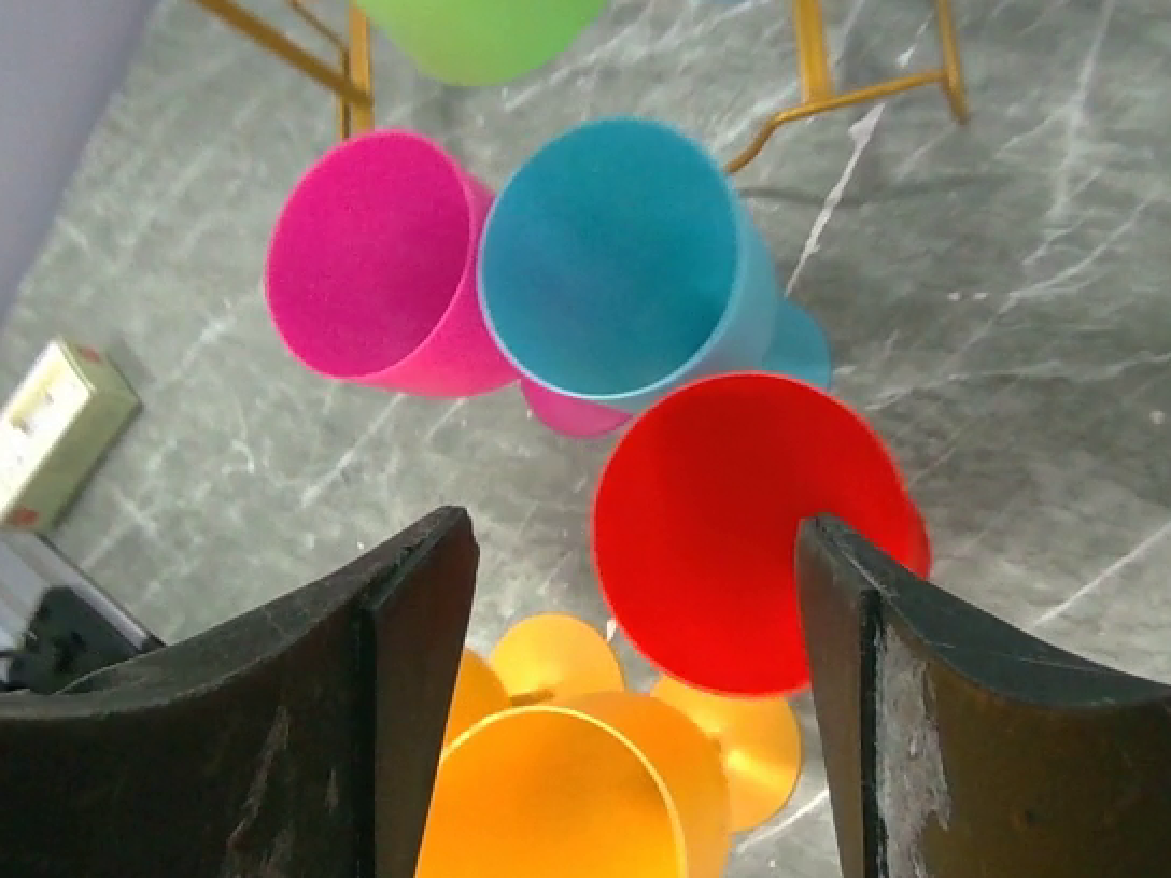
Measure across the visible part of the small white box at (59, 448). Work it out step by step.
Actual size: about 6.2 cm
Opposite edges: (2, 408), (90, 471)
Apparent size = sqrt((90 - 2)^2 + (471 - 408)^2) = 108 px
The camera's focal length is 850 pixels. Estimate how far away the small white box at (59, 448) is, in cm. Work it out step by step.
Depth = focal length * actual size / apparent size = 850 * 6.2 / 108 = 48.8 cm
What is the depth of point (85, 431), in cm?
50.8
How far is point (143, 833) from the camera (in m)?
0.058
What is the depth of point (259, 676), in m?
0.076
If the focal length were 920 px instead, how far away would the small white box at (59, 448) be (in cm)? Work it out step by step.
Depth = focal length * actual size / apparent size = 920 * 6.2 / 108 = 52.8 cm
